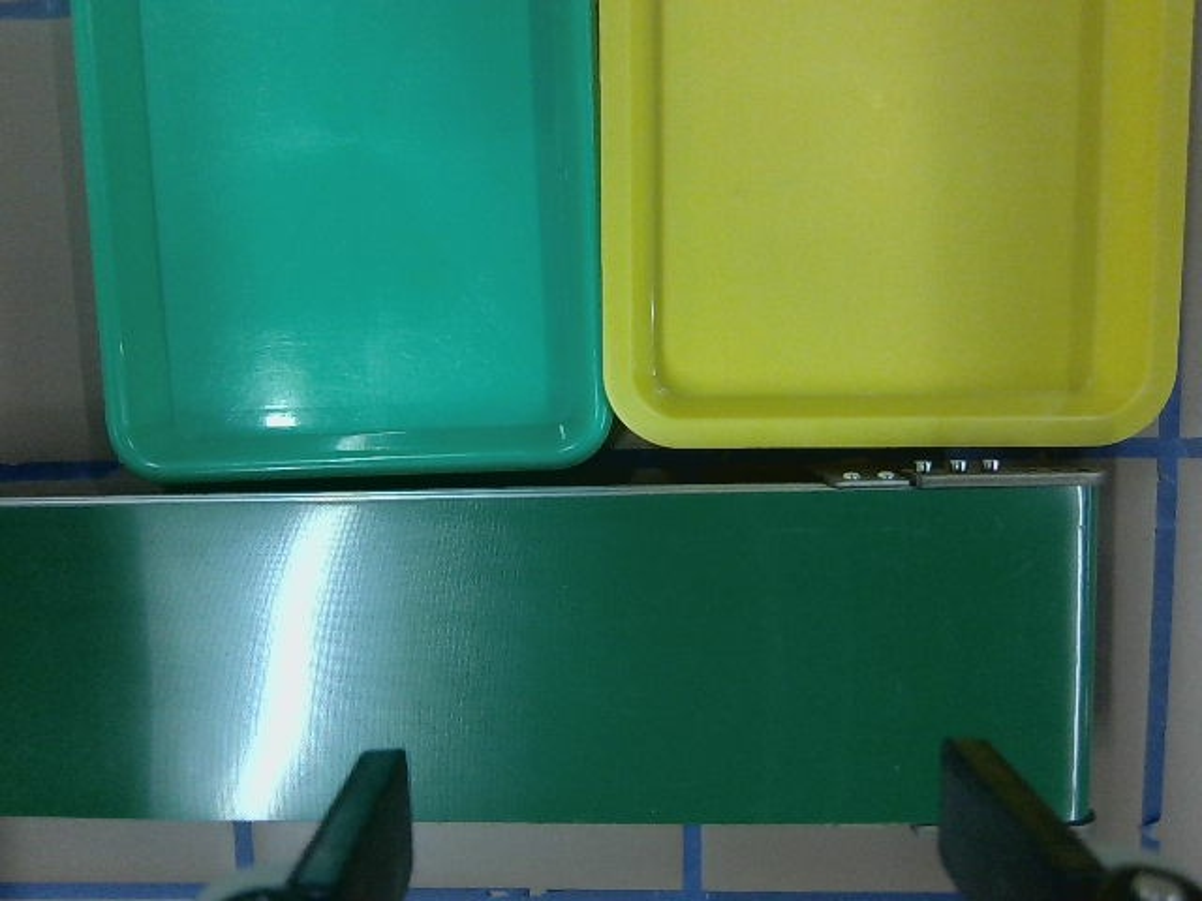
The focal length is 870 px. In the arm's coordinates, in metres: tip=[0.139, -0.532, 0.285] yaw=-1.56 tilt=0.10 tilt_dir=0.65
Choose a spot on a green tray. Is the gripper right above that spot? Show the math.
Green tray: pixel (344, 192)
Spot straight below the gripper: (664, 565)
Error right in the image: about -0.157 m
Error up in the image: about 0.183 m
Image right, in the arm's axes = (cos(yaw), sin(yaw)) = (cos(-1.56), sin(-1.56)) = (0.011, -1.000)
Image up, in the arm's axes = (-sin(yaw), cos(yaw)) = (1.000, 0.011)
Move = error right * image right + error up * image up = -0.157 * (0.011, -1.000) + 0.183 * (1.000, 0.011) = (0.181, 0.159) m
Target = tip + move = (0.139, -0.532) + (0.181, 0.159) = (0.320, -0.373) m
Length of the move = sqrt(0.181^2 + 0.159^2) = 0.241 m
Lined up (within 0.02 m)? 0.241 >= 0.02, so no
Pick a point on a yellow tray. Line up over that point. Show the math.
Yellow tray: pixel (891, 216)
Spot straight below the gripper: (664, 565)
Error right in the image: about 0.114 m
Error up in the image: about 0.161 m
Image right, in the arm's axes = (cos(yaw), sin(yaw)) = (cos(-1.56), sin(-1.56)) = (0.011, -1.000)
Image up, in the arm's axes = (-sin(yaw), cos(yaw)) = (1.000, 0.011)
Move = error right * image right + error up * image up = 0.114 * (0.011, -1.000) + 0.161 * (1.000, 0.011) = (0.162, -0.112) m
Target = tip + move = (0.139, -0.532) + (0.162, -0.112) = (0.301, -0.644) m
Length of the move = sqrt(0.162^2 + (-0.112)^2) = 0.197 m
Already lined up (within 0.02 m)? 0.197 >= 0.02, so no
